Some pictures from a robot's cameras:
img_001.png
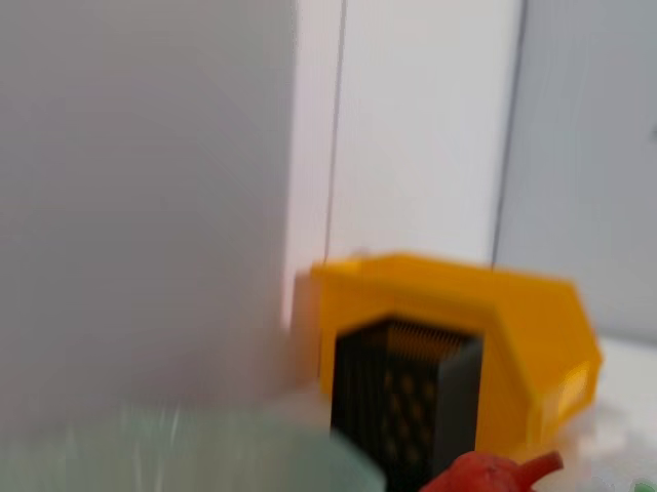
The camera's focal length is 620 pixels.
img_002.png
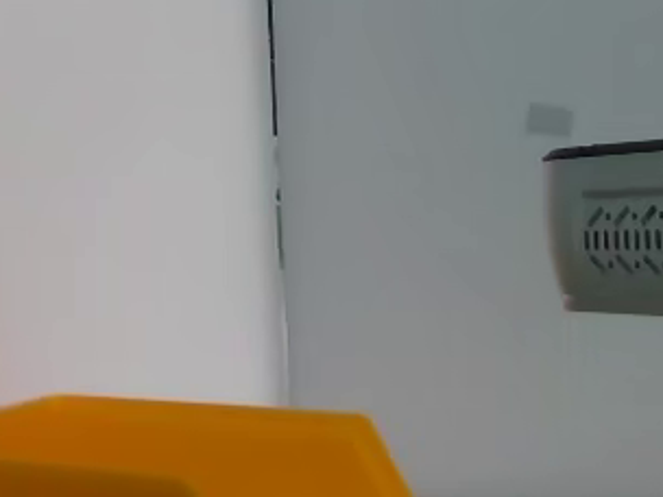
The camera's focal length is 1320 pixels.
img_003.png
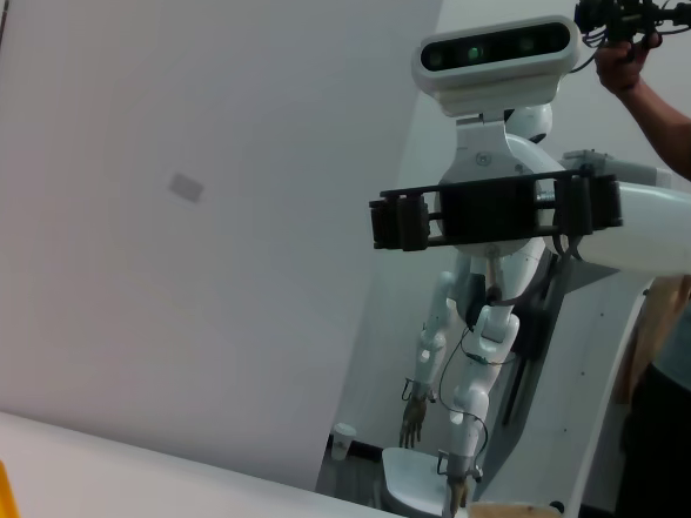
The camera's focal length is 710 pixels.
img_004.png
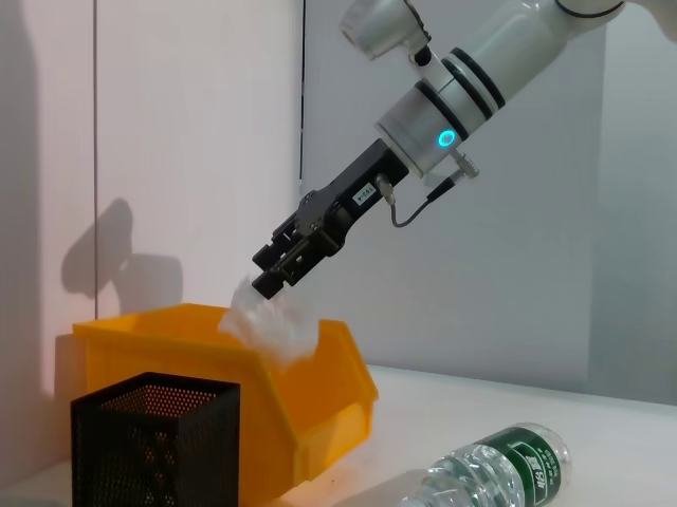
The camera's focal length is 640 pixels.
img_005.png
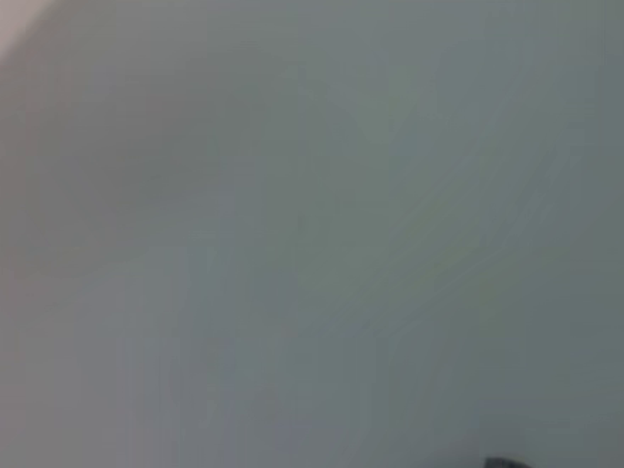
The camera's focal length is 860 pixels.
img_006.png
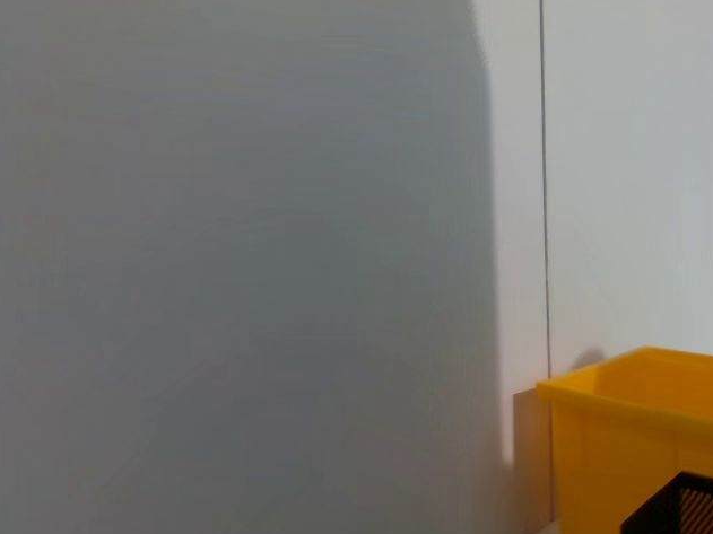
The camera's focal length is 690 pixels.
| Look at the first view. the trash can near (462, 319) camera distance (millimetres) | 463 |
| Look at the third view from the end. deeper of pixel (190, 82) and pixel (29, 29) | pixel (190, 82) |
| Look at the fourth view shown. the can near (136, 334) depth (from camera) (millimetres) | 498 |
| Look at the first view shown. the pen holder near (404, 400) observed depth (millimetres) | 370 |
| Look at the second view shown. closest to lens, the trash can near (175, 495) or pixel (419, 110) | trash can near (175, 495) |
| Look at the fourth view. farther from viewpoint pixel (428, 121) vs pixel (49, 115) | pixel (49, 115) |
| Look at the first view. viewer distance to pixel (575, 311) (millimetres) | 535 |
